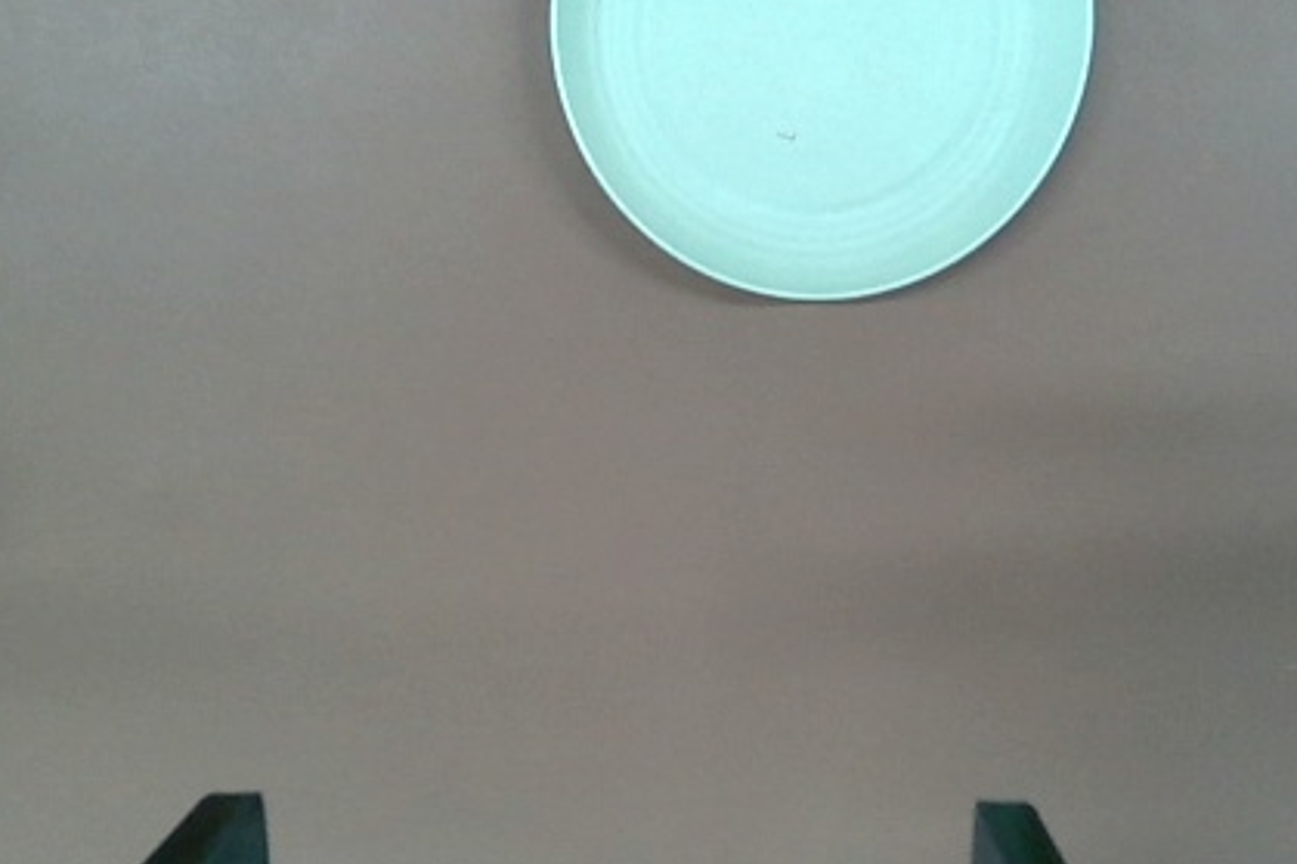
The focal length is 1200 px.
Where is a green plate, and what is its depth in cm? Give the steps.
Position in the image: (821, 17)
Edges: (549, 18), (1094, 18)
Span in the image = 1094 − 549 = 545 px
Physical span ≈ 22.7 cm
Depth = focal length × physical span ÷ span in the image = 1200 × 22.7 ÷ 545 = 50.0 cm
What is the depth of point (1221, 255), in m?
0.534
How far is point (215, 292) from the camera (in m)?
0.538
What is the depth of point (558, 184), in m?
0.529
